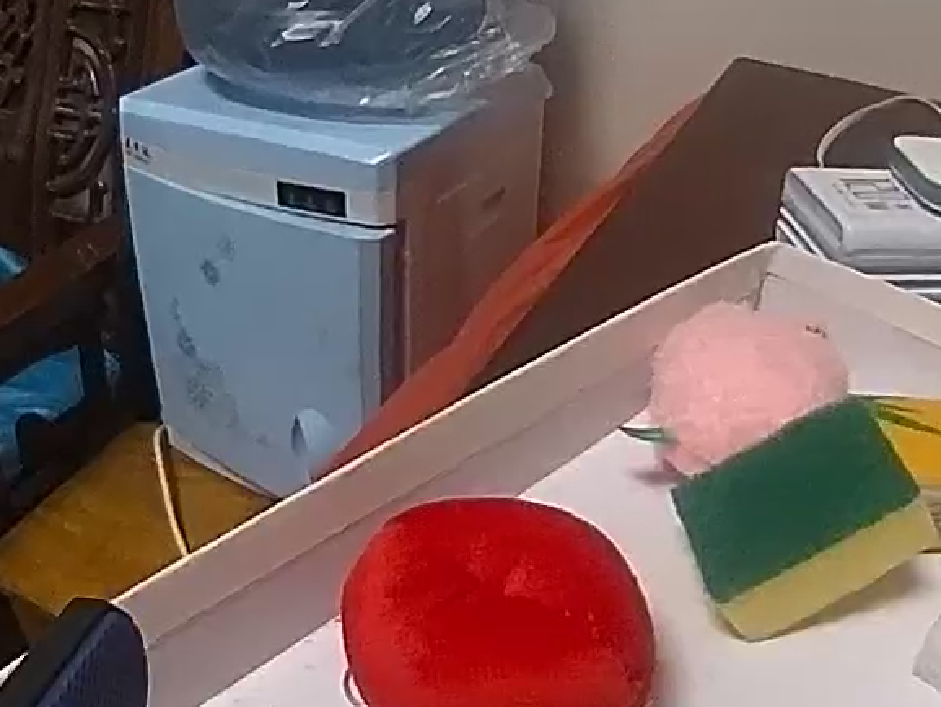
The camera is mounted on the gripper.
gripper opening for the green-yellow sponge seen at (795, 525) ... 57 mm
3D dist the red ball seen at (495, 627) to the pink puff seen at (739, 370) ... 124 mm
deeper of the pink puff seen at (739, 370) and the green-yellow sponge seen at (795, 525) ... the pink puff
measured depth of the red ball seen at (495, 627) ... 195 mm
